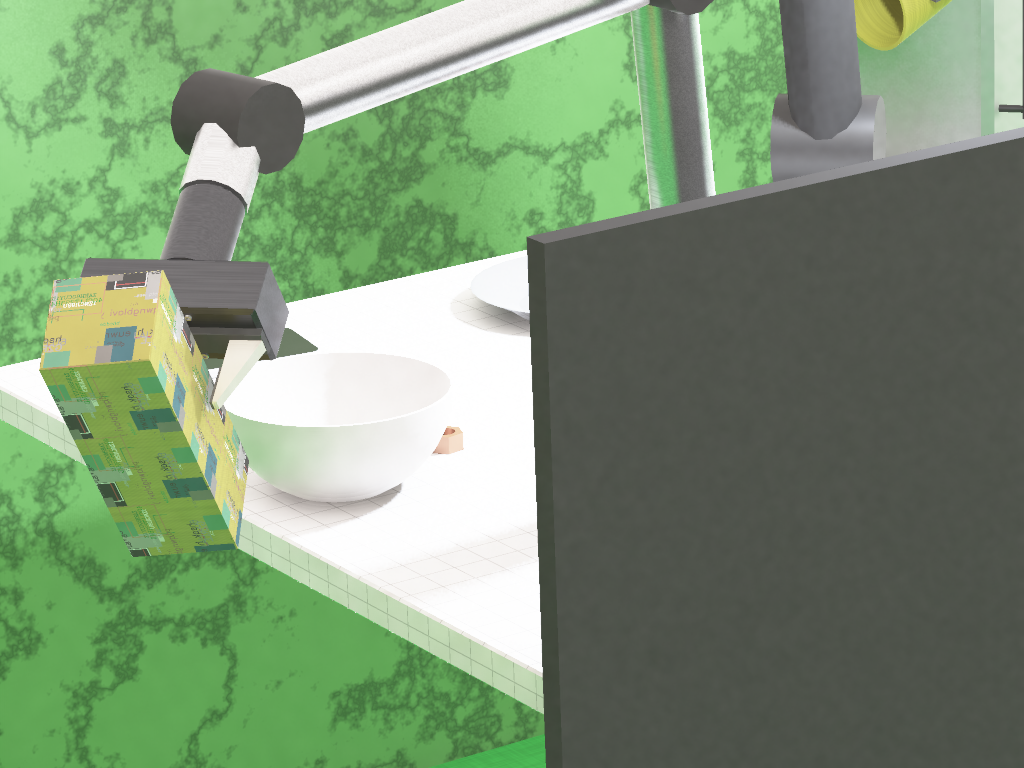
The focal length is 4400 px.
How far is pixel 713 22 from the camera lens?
13.996 feet

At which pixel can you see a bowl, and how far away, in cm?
(341, 396), 331.5 cm

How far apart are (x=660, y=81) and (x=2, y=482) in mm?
1072

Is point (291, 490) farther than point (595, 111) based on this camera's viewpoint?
No

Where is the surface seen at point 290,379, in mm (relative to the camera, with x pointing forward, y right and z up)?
(3308, -167, 3)

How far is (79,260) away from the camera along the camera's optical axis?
3.937 metres

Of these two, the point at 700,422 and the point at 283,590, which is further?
the point at 283,590

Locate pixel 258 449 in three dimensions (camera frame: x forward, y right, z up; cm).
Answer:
(318.0, -18.3, -4.7)

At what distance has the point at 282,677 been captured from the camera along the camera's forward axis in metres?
4.172

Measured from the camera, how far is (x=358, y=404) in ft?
10.869

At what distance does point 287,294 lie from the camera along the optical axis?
4.069 m

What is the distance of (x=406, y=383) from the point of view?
3.299 metres

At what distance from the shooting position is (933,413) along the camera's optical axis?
297.2 cm

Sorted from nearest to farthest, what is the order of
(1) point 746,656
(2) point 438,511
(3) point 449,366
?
(1) point 746,656 → (2) point 438,511 → (3) point 449,366

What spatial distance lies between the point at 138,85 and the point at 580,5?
0.977 meters

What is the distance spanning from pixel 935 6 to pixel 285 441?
1082 mm

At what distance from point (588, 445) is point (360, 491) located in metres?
0.416

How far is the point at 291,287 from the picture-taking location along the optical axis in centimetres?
407.0
